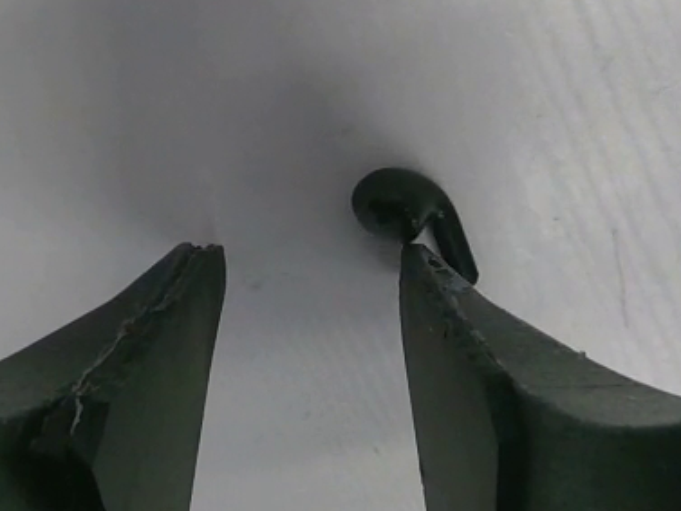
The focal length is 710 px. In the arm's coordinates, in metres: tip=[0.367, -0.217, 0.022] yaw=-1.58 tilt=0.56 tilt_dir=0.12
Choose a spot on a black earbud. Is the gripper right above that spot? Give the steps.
Black earbud: at (398, 201)
Where the gripper would land: (305, 251)
Offset right in the image ≈ 0.019 m
Offset up in the image ≈ 0.014 m
Image right, in the arm's axes = (cos(yaw), sin(yaw)) = (cos(-1.58), sin(-1.58)) = (-0.009, -1.000)
Image up, in the arm's axes = (-sin(yaw), cos(yaw)) = (1.000, -0.009)
Move = offset right × image right + offset up × image up = 0.019 × (-0.009, -1.000) + 0.014 × (1.000, -0.009) = (0.014, -0.019) m
New position = tip + move = (0.367, -0.217) + (0.014, -0.019) = (0.381, -0.236) m
Length of the move = √(0.014² + (-0.019)²) = 0.024 m
Lined up (within 0.02 m)? 0.024 ≥ 0.02, so no
